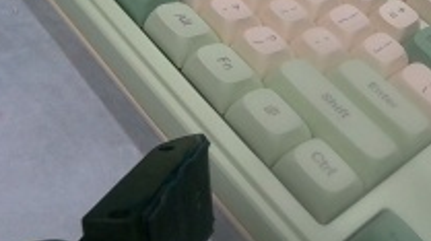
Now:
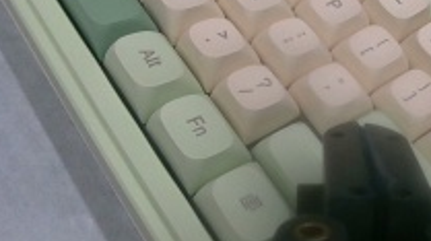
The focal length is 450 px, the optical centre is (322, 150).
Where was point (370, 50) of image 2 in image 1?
[345, 20]
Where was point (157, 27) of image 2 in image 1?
[183, 2]
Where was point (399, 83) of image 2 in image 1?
[369, 41]
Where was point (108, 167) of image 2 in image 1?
[155, 98]
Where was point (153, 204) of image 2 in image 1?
[195, 119]
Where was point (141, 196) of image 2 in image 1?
[185, 114]
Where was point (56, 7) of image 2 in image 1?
out of view
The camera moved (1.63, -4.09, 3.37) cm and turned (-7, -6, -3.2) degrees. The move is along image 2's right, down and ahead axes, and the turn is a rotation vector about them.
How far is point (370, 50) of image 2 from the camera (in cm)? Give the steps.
Match in image 1: (345, 20)
Lens distortion: small
Corrected for the turn = (345, 20) rotated by (7, 6, 3.2) degrees = (404, -41)
Disparity in y = -41 - 50 = -91 px
Pixels from centre = -41 - 150 = -191 px
Depth = (focal length · move down - pixels from centre · move ahead) / disparity = (450 · (-4.09) - (-191) · 3.37) / (-91) = (-1840.5 - (-643.67)) / (-91) = -1196.83 / (-91) = 13.2 cm
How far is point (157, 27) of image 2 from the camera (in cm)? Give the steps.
Match in image 1: (183, 2)
Lens distortion: small
Corrected for the turn = (183, 2) rotated by (7, 6, 3.2) degrees = (238, -64)
Disparity in y = -64 - 27 = -91 px
Pixels from centre = -64 - 150 = -214 px
Depth = (focal length · move down - pixels from centre · move ahead) / disparity = (450 · (-4.09) - (-214) · 3.37) / (-91) = (-1840.5 - (-721.18)) / (-91) = -1119.32 / (-91) = 12.3 cm
